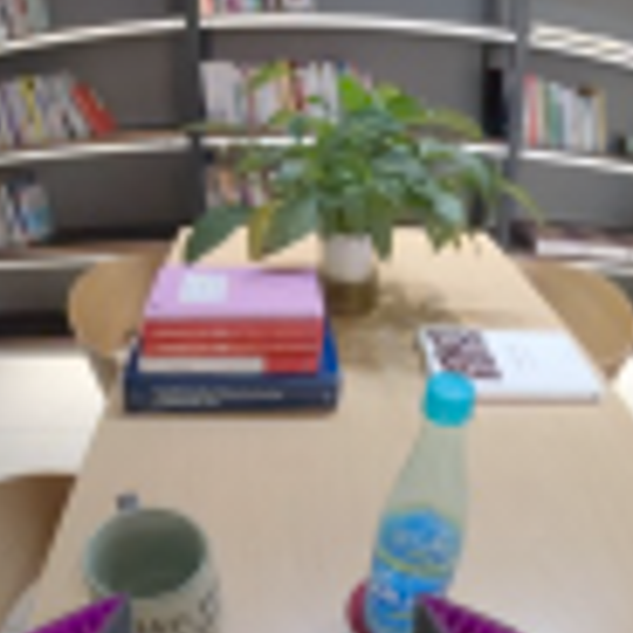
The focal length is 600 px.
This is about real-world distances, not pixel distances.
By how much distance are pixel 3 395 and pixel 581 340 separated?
190.4 cm

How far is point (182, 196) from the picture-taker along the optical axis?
2.322 meters

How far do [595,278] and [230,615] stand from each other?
104.8 centimetres

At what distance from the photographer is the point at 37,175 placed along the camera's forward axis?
7.309 feet

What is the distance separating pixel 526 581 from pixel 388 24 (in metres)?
1.790

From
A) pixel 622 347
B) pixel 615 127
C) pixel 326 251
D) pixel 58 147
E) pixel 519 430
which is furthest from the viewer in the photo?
pixel 615 127

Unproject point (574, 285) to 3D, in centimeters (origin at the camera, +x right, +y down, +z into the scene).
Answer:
(56.1, -7.6, 122.3)

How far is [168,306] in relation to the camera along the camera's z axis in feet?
2.266

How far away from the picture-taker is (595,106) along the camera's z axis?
6.709ft

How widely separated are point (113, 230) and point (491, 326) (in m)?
1.796

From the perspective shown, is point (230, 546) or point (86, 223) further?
point (86, 223)

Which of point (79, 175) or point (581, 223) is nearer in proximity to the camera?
point (79, 175)

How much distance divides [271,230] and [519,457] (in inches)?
16.66

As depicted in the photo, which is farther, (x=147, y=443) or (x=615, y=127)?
(x=615, y=127)

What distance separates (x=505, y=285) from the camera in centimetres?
109.5

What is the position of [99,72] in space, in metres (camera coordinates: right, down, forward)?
(-0.804, -0.955, 2.069)

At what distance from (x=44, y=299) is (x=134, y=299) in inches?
63.10

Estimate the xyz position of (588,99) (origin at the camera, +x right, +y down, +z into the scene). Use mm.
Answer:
(1051, -845, 2034)

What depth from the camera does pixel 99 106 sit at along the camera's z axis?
2048 millimetres

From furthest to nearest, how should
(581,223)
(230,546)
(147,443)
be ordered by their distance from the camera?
(581,223), (147,443), (230,546)

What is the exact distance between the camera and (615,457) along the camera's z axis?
642 mm

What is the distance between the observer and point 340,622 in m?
0.445

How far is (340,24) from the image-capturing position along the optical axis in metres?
1.798
